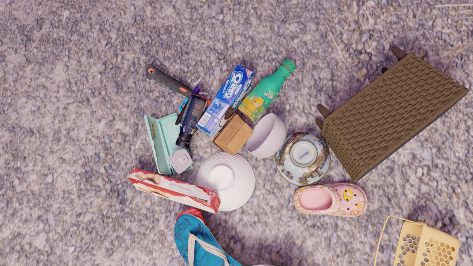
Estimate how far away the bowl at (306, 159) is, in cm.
94.4
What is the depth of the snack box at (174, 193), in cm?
96.3
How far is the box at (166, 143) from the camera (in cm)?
102.4
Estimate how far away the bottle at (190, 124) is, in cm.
100.5
